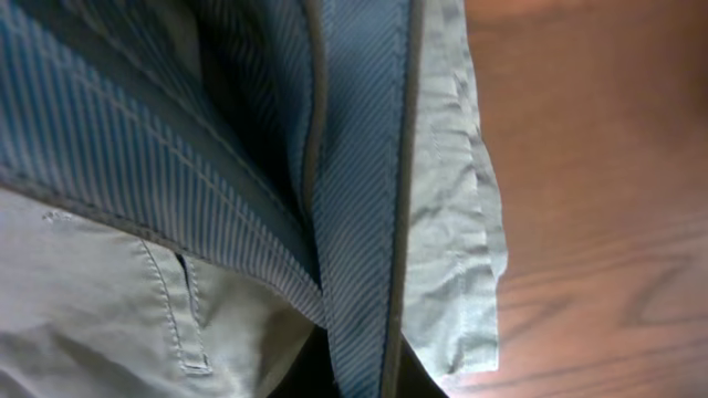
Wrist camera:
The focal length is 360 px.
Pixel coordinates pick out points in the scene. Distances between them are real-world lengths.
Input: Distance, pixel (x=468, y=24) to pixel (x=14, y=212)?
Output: I'd say 26.4 centimetres.
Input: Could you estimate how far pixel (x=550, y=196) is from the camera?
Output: Around 22.7 centimetres.
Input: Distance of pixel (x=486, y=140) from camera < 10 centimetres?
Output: Nope
